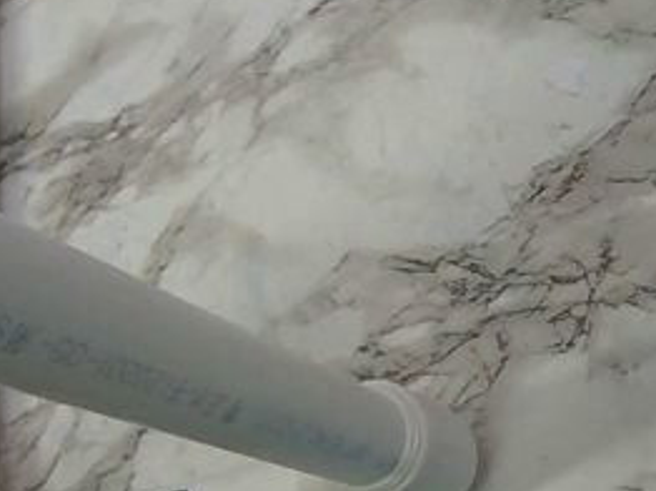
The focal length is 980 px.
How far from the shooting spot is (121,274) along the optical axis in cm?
17.4

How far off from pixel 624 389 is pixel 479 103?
112 millimetres

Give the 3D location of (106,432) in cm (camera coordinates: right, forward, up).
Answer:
(-7.9, 37.1, -6.8)

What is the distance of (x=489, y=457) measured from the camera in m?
0.29

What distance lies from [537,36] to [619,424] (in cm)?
13.5

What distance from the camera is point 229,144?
386mm

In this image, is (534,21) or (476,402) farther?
(534,21)

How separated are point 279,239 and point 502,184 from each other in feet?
0.28

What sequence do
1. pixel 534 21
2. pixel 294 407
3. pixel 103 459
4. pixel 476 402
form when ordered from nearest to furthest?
pixel 294 407 → pixel 476 402 → pixel 534 21 → pixel 103 459

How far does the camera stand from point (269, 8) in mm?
398

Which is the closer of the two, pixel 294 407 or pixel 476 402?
pixel 294 407

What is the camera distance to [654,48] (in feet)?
1.01

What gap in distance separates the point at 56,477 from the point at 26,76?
17.7cm

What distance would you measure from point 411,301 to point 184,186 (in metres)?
0.11

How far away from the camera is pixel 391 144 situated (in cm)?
34.7

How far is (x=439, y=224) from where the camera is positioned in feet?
1.07

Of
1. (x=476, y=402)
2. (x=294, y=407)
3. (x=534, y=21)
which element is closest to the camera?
(x=294, y=407)

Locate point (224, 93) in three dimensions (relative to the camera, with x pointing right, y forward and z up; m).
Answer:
(-0.037, 0.396, 0.056)

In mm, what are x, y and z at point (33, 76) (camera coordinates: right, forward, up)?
(-120, 456, 69)

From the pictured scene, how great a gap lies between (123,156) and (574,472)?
0.23 meters

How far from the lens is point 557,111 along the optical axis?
0.32 metres

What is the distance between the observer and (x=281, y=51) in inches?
15.26
